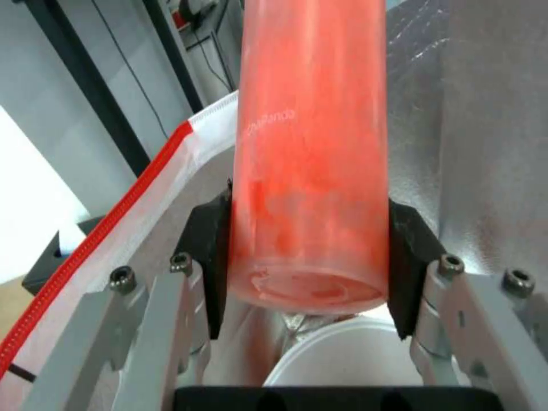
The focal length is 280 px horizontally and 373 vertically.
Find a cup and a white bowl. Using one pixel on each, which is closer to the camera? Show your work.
Cup: pixel (311, 166), depth ≈ 8.9 cm
White bowl: pixel (342, 353), depth ≈ 28.5 cm
Compare the depths: 8.9 < 28.5
Closer to the camera: cup
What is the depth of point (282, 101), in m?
0.095
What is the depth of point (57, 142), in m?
0.646
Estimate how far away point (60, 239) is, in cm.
62.1
